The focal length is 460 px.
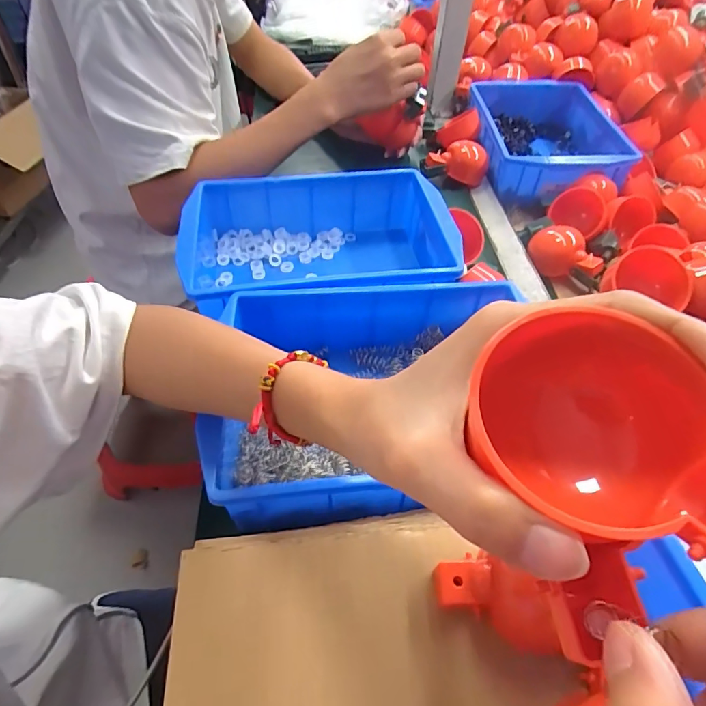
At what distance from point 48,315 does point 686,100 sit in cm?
86.8

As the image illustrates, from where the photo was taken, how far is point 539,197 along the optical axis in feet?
2.012

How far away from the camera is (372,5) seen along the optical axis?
3.529ft

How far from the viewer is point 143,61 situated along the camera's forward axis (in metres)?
0.480

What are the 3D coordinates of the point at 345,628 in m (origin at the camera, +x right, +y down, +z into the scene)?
(-0.004, 0.140, 0.234)

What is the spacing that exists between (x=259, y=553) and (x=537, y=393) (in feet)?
0.594

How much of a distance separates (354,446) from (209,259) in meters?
0.378

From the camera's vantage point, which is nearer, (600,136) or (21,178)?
(600,136)

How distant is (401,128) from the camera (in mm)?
638

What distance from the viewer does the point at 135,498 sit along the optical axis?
1069 mm

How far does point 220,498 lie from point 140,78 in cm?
45.4

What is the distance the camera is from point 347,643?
0.231 m

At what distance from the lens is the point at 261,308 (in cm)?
38.5

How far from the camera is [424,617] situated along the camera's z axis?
235 millimetres

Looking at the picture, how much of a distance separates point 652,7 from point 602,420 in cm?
94.1

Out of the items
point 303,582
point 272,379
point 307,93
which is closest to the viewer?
point 272,379

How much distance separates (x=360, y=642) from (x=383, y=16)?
1.254 metres

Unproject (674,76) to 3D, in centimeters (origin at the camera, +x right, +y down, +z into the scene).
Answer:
(47.8, -41.1, 68.1)

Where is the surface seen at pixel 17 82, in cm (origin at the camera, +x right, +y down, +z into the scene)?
(-107.8, -87.0, 147.3)

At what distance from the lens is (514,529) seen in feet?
0.360

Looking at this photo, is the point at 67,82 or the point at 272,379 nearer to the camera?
the point at 272,379

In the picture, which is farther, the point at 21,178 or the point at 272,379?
the point at 21,178

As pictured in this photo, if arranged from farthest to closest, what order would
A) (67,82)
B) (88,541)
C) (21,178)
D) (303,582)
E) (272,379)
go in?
(21,178) > (88,541) > (67,82) > (303,582) > (272,379)
